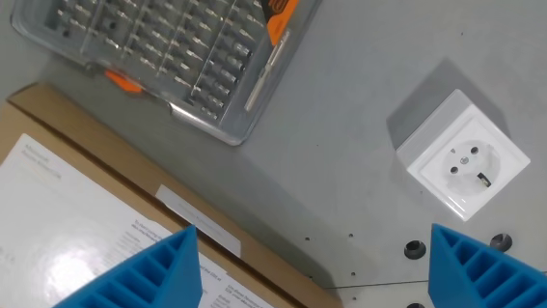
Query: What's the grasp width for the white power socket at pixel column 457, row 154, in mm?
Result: 73
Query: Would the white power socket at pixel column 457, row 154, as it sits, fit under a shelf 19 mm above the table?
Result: no
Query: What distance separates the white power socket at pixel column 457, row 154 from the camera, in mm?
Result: 411
